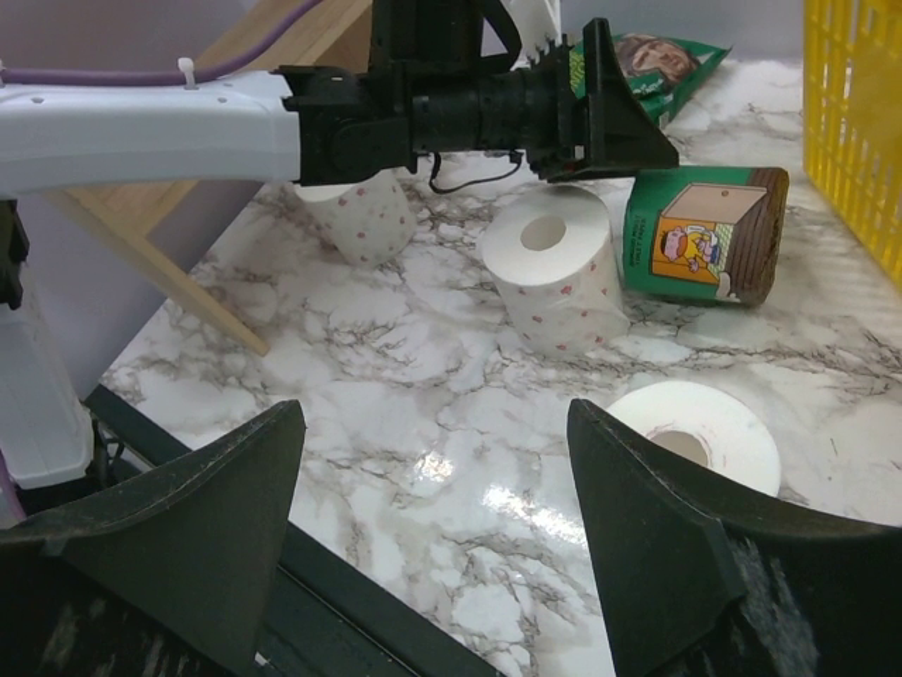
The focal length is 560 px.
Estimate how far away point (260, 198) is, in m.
0.86
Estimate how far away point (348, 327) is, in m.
0.64
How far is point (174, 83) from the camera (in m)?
0.33
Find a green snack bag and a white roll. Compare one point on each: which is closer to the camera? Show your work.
Green snack bag: at (665, 69), depth ≈ 61.7 cm
White roll: at (550, 260), depth ≈ 44.2 cm
Comparison: 44.2 < 61.7
Closer: white roll
